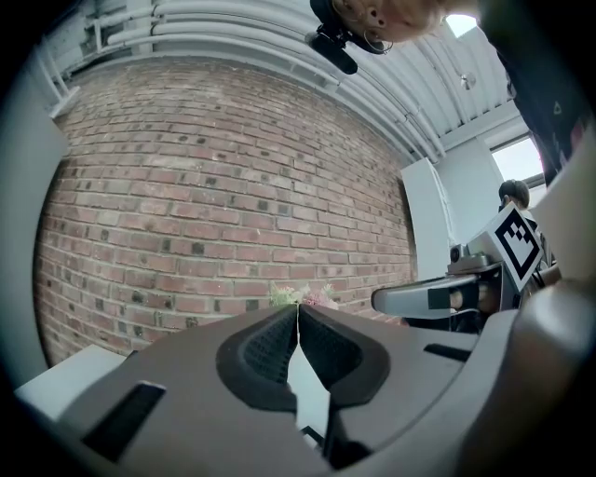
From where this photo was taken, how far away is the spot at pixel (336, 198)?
The spot at pixel (336, 198) sits about 70.6 cm away.

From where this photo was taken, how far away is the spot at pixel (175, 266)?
The spot at pixel (175, 266) sits about 34.9 cm away.

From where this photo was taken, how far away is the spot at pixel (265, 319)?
The spot at pixel (265, 319) sits about 7.6 cm away.

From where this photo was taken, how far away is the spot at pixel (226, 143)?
The spot at pixel (226, 143) sits about 48.9 cm away.

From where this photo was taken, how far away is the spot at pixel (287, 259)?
The spot at pixel (287, 259) sits about 52.2 cm away.

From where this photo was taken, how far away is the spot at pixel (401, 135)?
The spot at pixel (401, 135) sits about 141.5 cm away.

